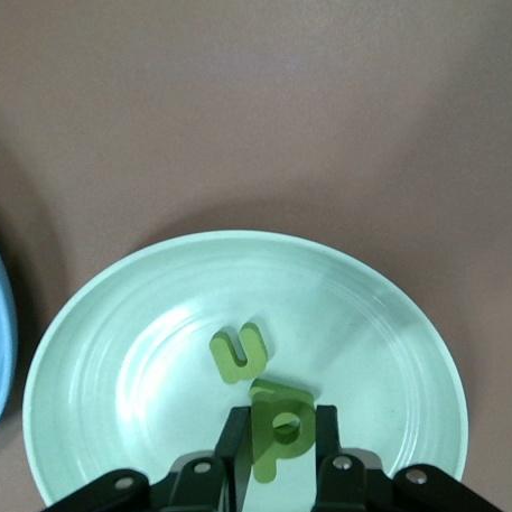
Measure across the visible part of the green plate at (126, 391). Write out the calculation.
Actual size ≈ 17.8 cm
Opposite edges: (29, 373), (446, 348)
Size in the image = √((446 - 29)² + (373 - 348)²) = 418 px
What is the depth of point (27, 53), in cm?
17.9
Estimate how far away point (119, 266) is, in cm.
17.3
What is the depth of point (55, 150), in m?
0.189
